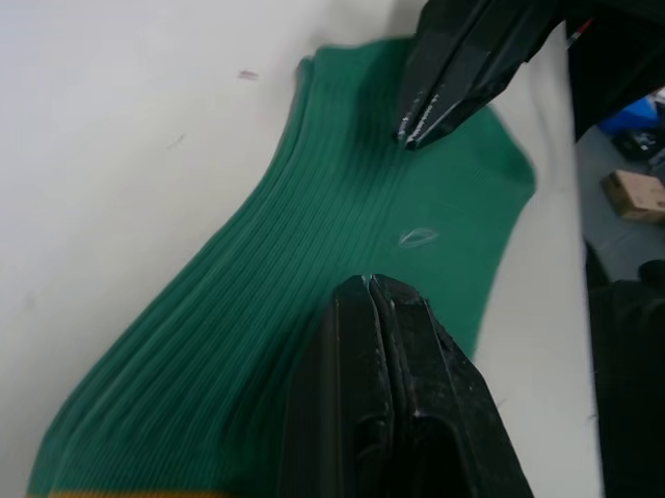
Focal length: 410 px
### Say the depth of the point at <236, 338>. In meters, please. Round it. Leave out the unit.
0.09

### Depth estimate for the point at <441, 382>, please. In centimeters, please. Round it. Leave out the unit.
6

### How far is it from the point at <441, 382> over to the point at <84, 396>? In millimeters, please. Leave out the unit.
65

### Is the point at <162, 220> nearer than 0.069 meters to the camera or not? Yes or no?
no

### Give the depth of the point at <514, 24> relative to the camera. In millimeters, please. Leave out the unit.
111

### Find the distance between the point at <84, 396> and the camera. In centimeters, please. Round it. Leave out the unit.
8

